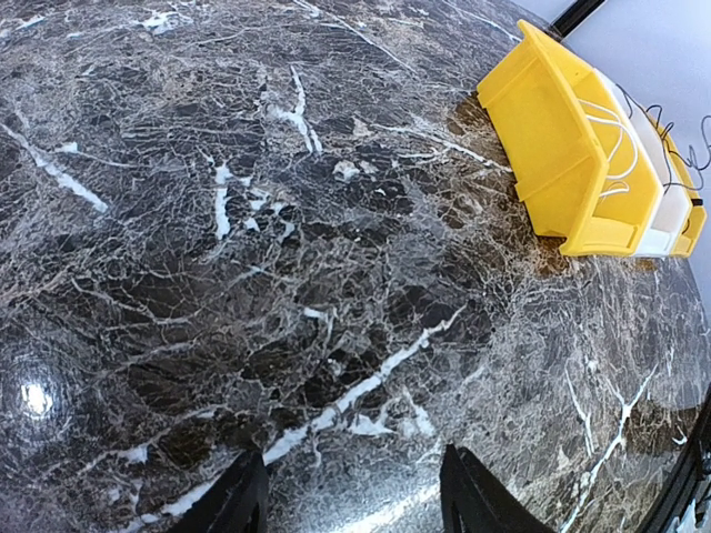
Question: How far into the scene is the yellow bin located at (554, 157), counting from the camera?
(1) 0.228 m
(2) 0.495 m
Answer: 1

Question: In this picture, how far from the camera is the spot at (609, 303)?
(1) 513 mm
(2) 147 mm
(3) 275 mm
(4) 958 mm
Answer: 3

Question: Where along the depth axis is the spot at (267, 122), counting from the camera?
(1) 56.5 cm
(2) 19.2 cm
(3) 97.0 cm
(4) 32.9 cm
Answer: 2

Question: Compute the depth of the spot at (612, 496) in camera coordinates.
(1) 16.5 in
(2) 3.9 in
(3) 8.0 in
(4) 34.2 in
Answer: 3

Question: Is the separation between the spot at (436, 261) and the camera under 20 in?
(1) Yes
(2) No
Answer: 1

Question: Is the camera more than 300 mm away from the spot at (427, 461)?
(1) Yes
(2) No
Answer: 2

